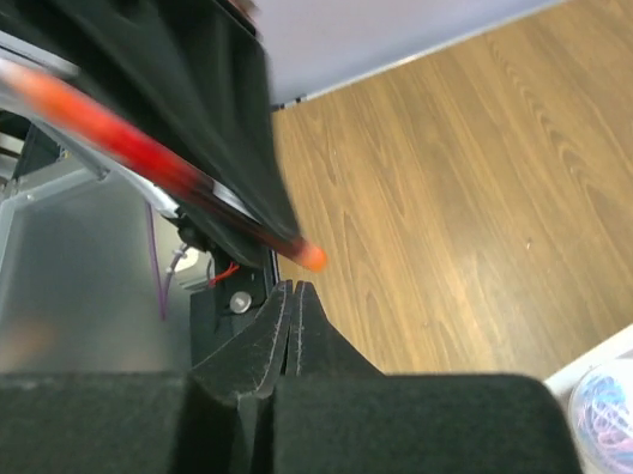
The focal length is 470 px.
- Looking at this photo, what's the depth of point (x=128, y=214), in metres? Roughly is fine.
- It's roughly 0.78 metres from the lens.
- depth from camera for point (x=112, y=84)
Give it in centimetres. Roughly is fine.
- The depth is 13 centimetres.
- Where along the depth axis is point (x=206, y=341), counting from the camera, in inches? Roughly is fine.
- Roughly 24 inches.
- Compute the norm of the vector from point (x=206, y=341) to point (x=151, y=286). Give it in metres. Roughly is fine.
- ~0.14 metres
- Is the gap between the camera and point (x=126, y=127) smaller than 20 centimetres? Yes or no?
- Yes
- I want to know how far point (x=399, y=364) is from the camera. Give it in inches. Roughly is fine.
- 21 inches from the camera.
